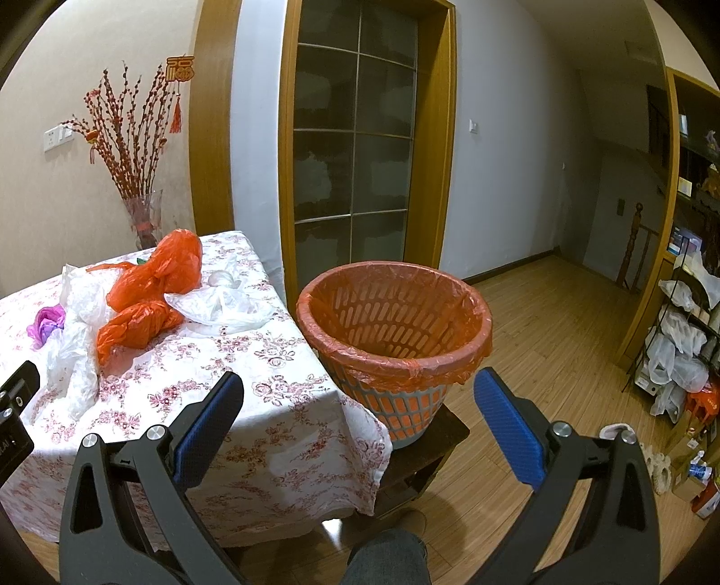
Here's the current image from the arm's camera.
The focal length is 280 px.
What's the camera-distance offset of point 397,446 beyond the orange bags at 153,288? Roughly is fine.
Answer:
138 mm.
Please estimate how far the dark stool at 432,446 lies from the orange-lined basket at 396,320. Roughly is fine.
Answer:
269 mm.
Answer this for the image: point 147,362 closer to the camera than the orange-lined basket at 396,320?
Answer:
Yes.
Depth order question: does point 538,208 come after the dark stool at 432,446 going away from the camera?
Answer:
Yes.
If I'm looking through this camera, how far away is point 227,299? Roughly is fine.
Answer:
338 mm.
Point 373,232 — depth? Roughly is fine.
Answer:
1792 mm.
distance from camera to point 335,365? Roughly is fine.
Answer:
320 mm.
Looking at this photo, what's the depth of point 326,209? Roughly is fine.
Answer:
1539 mm.
